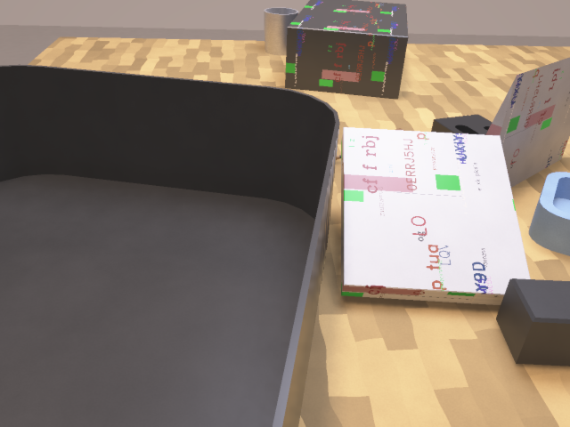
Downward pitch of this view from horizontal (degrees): 32
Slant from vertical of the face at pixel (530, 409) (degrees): 90
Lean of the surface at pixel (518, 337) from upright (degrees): 0
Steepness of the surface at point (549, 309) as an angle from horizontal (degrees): 0
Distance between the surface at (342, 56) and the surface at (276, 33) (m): 0.165
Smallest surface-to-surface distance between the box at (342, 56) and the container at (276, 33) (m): 0.012
